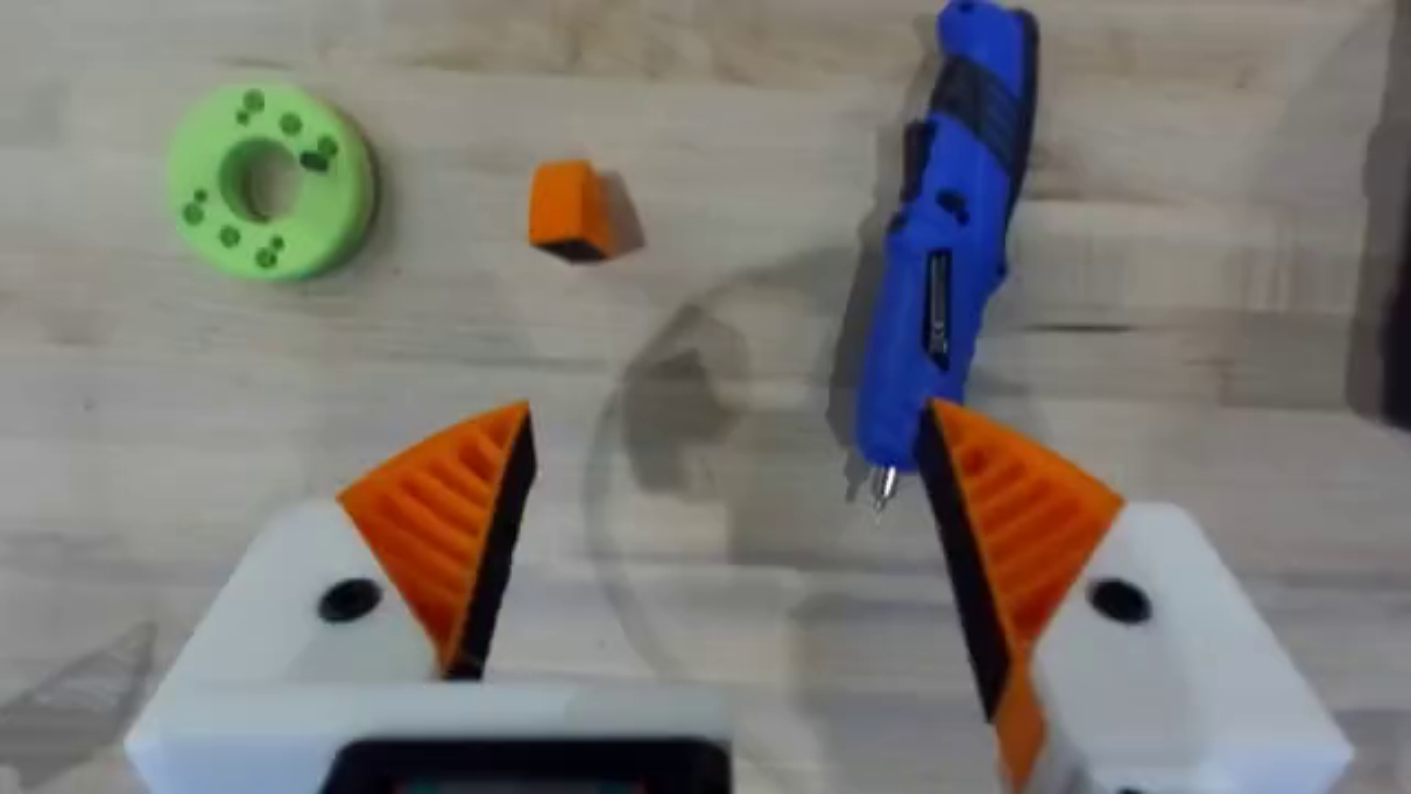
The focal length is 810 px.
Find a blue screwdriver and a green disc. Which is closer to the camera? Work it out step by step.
Blue screwdriver: pixel (949, 221), depth ≈ 34.0 cm
Green disc: pixel (272, 179), depth ≈ 38.0 cm
Comparison: 34.0 < 38.0
Closer to the camera: blue screwdriver
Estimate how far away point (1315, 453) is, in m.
0.384
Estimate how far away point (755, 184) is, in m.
0.380
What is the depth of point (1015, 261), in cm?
38.1
